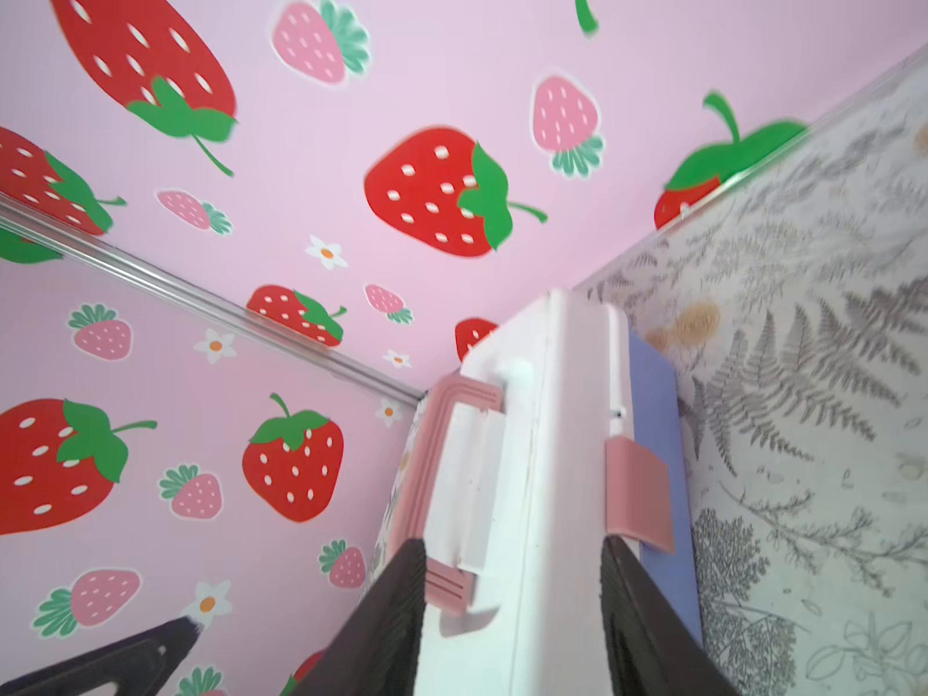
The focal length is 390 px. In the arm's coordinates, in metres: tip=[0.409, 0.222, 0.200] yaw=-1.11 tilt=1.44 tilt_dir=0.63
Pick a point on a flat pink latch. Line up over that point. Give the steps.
Flat pink latch: at (634, 488)
Spot straight below the gripper: (855, 681)
Error right in the picture ~ -0.032 m
Error up in the picture ~ 0.074 m
Picture right, in the arm's axes = (cos(yaw), sin(yaw)) = (cos(-1.11), sin(-1.11)) = (0.445, -0.896)
Picture up, in the arm's axes = (-sin(yaw), cos(yaw)) = (0.896, 0.445)
Move = error right * picture right + error up * picture up = -0.032 * (0.445, -0.896) + 0.074 * (0.896, 0.445) = (0.052, 0.062) m
Goal = tip + move = (0.409, 0.222) + (0.052, 0.062) = (0.461, 0.284) m
Length of the move = sqrt(0.052**2 + 0.062**2) = 0.081 m
Lined up already (within 0.02 m)? 0.081 >= 0.02, so no
